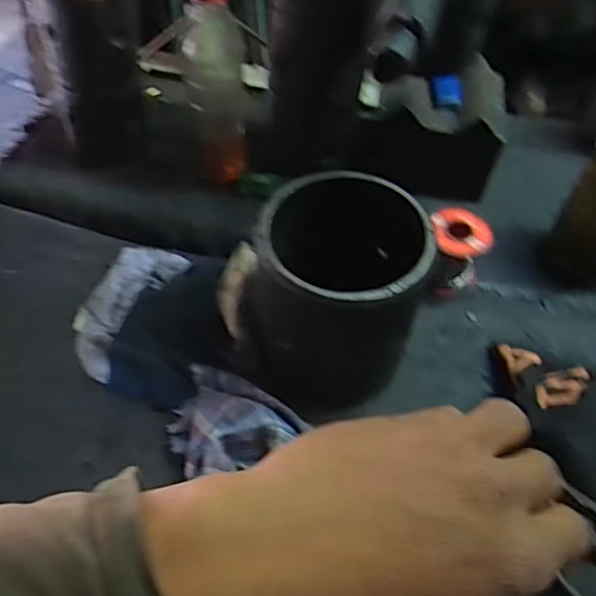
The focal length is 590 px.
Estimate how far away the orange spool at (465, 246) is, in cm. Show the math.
Edges: (449, 207), (449, 295)
Actual size ≈ 7.3 cm
Size in the image = 295 - 207 = 88 px
Distance from the camera = focal length × actual size / size in the image = 590 × 7.3 / 88 = 48.9 cm
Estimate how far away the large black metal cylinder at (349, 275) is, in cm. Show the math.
Edges: (337, 170), (337, 409)
Actual size ≈ 16.6 cm
Size in the image = 409 - 170 = 239 px
Distance from the camera = focal length × actual size / size in the image = 590 × 16.6 / 239 = 41.0 cm
